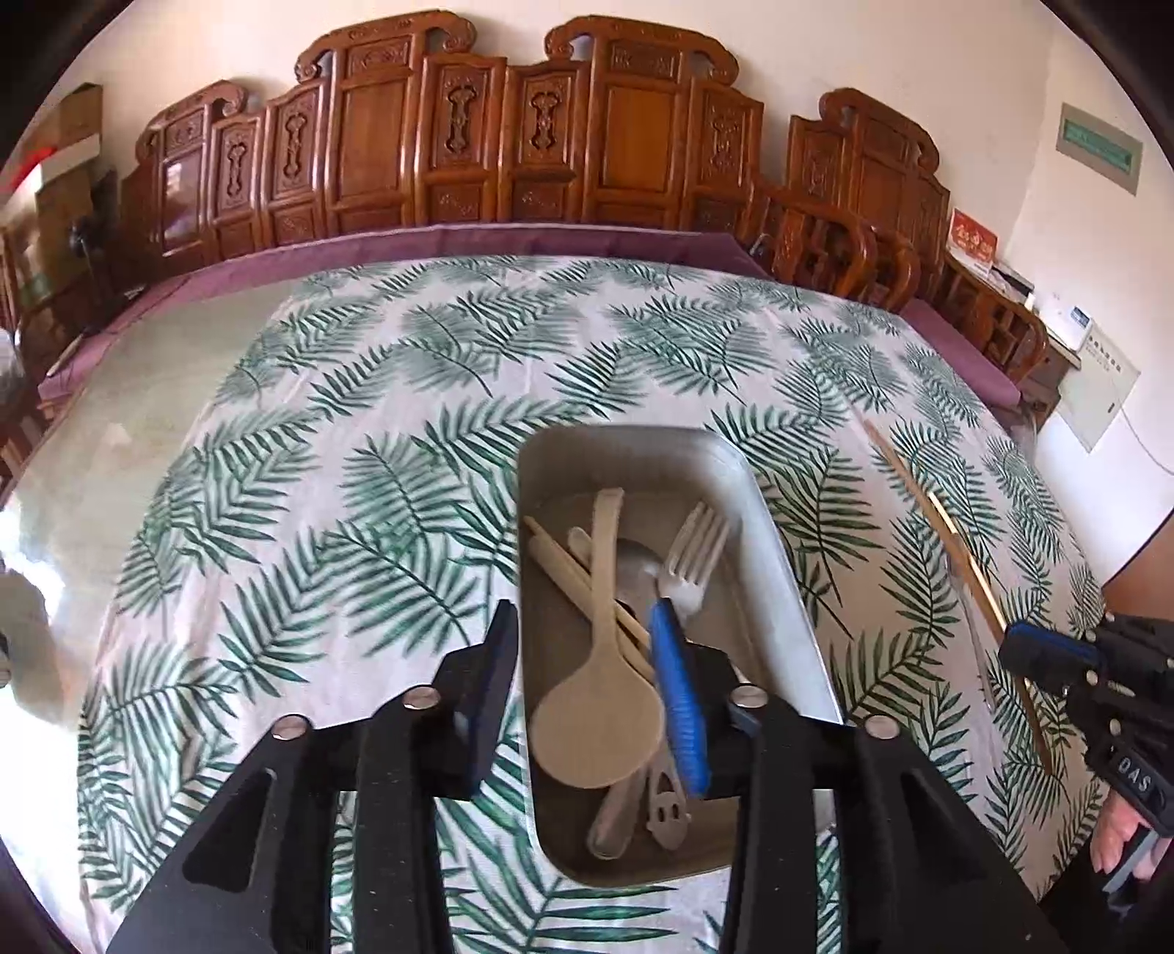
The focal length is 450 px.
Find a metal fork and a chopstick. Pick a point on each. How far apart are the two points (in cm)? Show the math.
Metal fork: at (695, 551), depth ≈ 23.0 cm
Chopstick: at (943, 525), depth ≈ 29.6 cm
Offset in the image plane ≈ 24.8 cm
Depth offset = 29.6 − 23.0 = 6.6 cm
Straight-line distance = √(offset in the image plane² + depth offset²) = √(24.8² + 6.6²) = 25.7 cm
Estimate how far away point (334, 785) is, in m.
0.06
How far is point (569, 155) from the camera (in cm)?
92.3
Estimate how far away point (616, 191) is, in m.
0.99
